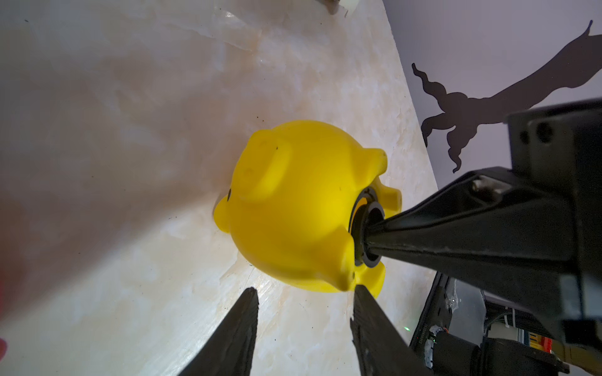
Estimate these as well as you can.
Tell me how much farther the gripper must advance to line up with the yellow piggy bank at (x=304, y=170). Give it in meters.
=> 0.034 m
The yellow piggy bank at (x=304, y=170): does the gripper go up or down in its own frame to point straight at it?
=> up
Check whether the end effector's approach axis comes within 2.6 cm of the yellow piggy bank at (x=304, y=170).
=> no
